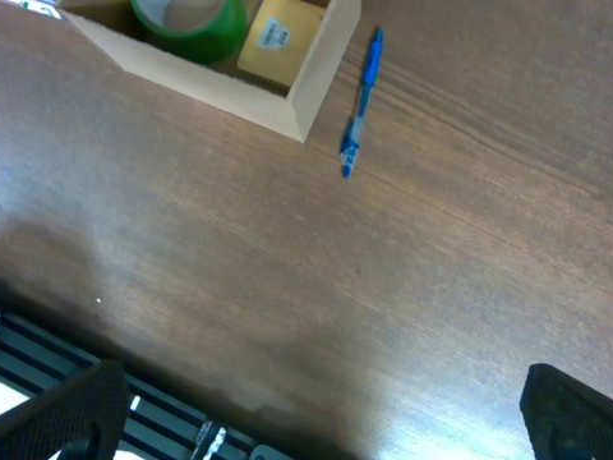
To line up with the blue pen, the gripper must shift right.
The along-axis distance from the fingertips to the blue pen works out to 303 mm.
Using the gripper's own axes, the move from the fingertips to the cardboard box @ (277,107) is 39 mm left, 24 mm up and 250 mm forward.
